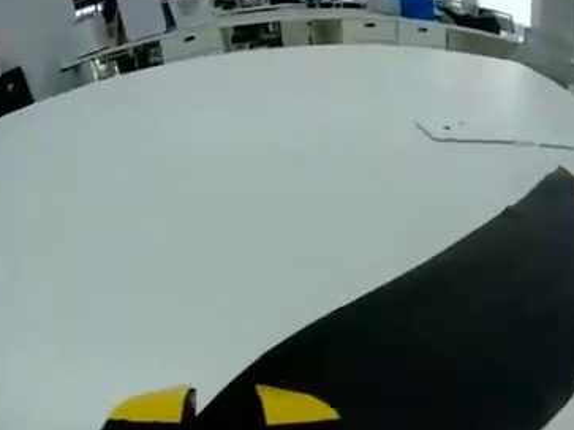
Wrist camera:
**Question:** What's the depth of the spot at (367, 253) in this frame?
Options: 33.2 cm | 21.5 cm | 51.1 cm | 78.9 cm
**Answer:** 21.5 cm

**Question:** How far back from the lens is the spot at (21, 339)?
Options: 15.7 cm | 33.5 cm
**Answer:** 15.7 cm

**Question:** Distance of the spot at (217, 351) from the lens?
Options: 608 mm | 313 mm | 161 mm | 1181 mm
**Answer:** 161 mm

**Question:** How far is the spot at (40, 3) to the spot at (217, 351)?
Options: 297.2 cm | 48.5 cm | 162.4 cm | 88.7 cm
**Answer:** 297.2 cm

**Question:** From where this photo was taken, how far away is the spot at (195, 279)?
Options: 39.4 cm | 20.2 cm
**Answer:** 20.2 cm

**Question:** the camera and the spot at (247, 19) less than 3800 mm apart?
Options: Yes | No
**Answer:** Yes

